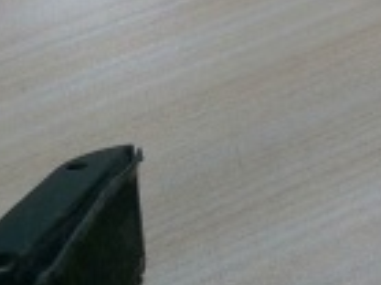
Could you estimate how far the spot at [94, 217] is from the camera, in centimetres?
about 8.1 centimetres

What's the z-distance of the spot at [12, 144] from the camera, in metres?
about 0.160 metres

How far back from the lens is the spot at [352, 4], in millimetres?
about 171 millimetres

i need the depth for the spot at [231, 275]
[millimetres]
about 130 millimetres

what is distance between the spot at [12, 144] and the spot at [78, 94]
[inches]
about 0.8 inches

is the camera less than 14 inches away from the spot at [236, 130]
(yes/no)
yes

